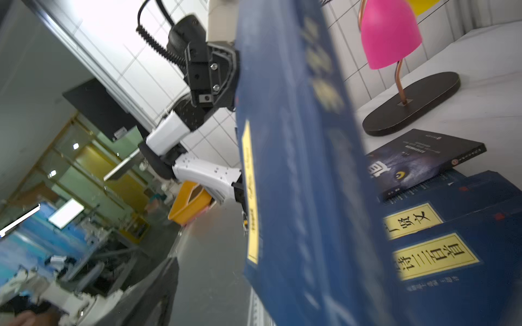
(1) In a top-to-bottom list of what's in the photo, would the black book near column 423, row 153 be placed after the blue book near column 459, row 260?
Solution: no
(2) Sorting the blue book near column 459, row 260 and the black book near column 423, row 153 by pixel row counted from the top, smallest first, which ends up first in the list: the black book near column 423, row 153 or the blue book near column 459, row 260?
Solution: the black book
(3) With +z pointing forward from the camera, does the blue book near column 459, row 260 have the lesser z coordinate compared with the black book near column 423, row 153?
Solution: yes
